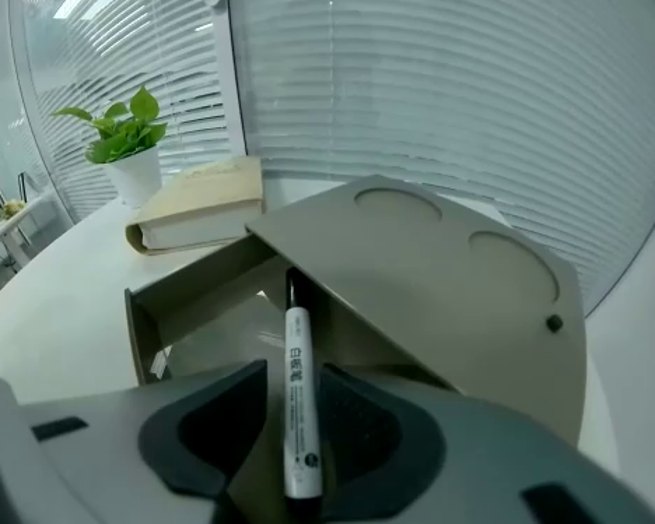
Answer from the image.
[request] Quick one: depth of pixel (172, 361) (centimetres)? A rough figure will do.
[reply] approx. 11 cm
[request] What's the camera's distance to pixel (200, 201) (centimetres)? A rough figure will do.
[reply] approx. 19 cm
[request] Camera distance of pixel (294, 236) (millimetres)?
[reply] approx. 147 mm
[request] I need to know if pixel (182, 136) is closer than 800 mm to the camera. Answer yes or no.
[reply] yes
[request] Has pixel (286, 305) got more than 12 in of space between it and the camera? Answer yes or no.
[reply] no
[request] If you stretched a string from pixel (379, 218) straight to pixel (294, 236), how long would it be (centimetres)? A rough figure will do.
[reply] approx. 7 cm
